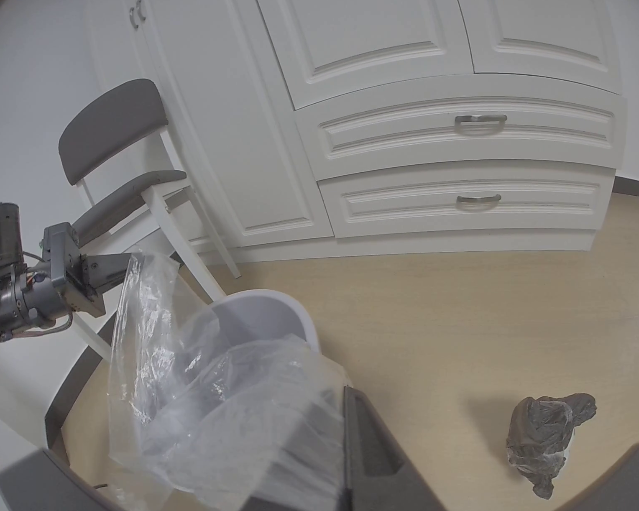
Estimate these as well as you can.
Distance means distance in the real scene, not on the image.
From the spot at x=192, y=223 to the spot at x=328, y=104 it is 72 cm.
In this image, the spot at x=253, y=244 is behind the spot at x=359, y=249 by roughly 14 cm.
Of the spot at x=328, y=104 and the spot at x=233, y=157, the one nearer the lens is the spot at x=328, y=104.
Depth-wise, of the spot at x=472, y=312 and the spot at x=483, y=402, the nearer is the spot at x=483, y=402.
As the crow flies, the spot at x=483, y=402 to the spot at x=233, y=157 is 82 cm.
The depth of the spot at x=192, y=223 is 86 cm.
